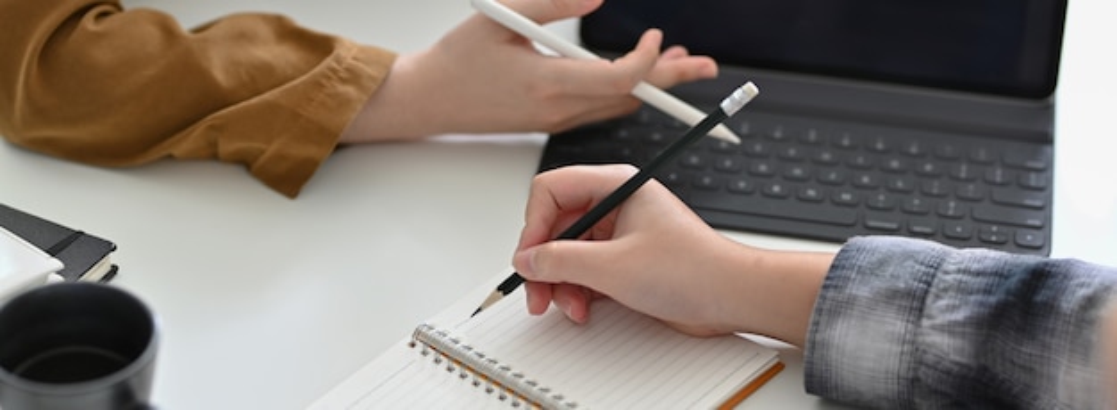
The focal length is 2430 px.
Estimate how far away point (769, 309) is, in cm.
117.9
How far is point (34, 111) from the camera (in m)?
1.322
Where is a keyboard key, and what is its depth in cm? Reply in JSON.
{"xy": [775, 209], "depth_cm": 130.5}
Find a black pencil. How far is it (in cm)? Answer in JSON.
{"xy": [639, 179], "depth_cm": 120.1}
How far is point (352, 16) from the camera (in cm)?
146.1
